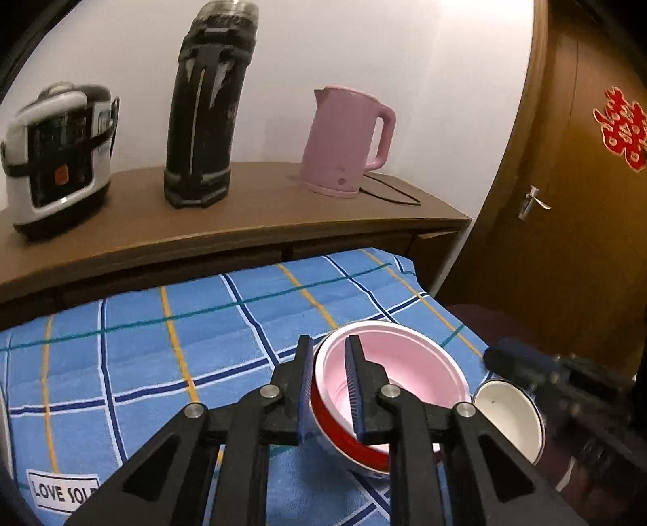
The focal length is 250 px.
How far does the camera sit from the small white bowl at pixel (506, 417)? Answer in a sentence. The camera is 7.4 inches from the small white bowl at pixel (506, 417).
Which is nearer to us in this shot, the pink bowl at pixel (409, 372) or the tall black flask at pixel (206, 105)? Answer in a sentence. The pink bowl is closer to the camera.
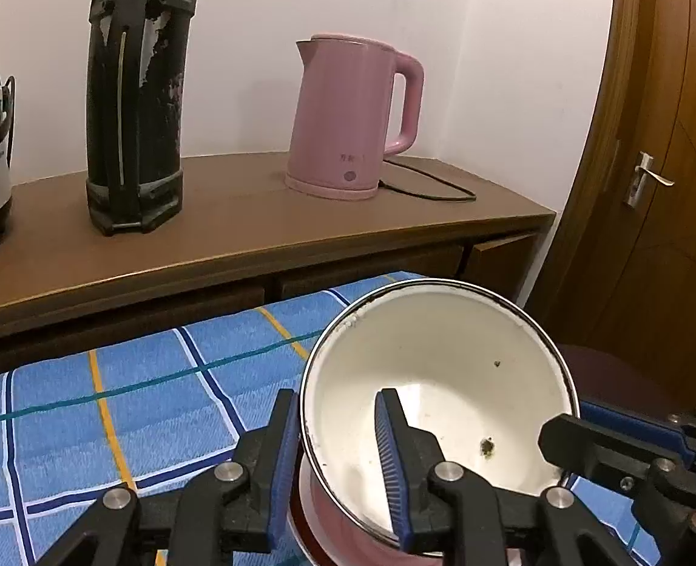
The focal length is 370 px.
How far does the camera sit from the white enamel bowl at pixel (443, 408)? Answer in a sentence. The camera is 6.3 inches from the white enamel bowl at pixel (443, 408).
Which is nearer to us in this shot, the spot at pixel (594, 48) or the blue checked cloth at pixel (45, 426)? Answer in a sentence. The blue checked cloth at pixel (45, 426) is closer to the camera.
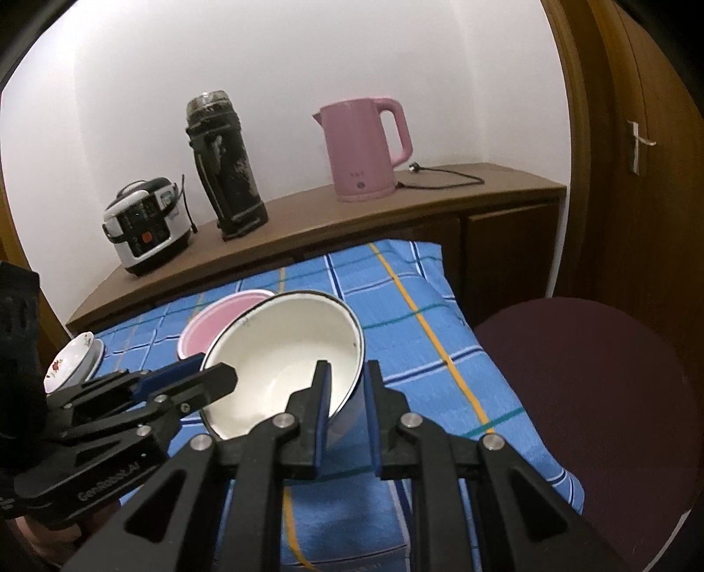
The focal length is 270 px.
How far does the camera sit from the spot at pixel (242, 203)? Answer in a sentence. The camera is 20.4 inches from the spot at pixel (242, 203).
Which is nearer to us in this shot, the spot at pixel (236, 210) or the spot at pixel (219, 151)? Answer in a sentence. The spot at pixel (219, 151) is closer to the camera.
